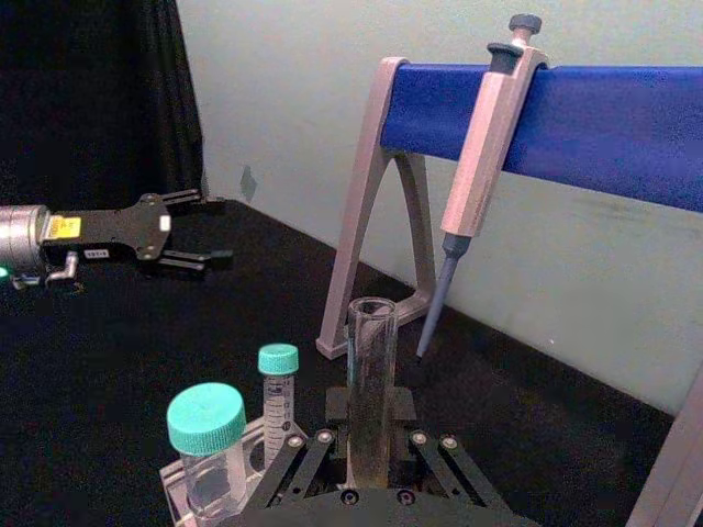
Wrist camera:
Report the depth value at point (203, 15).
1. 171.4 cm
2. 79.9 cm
2.
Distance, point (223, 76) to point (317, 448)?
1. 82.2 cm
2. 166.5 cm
1.
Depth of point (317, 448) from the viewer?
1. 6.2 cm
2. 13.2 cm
2.
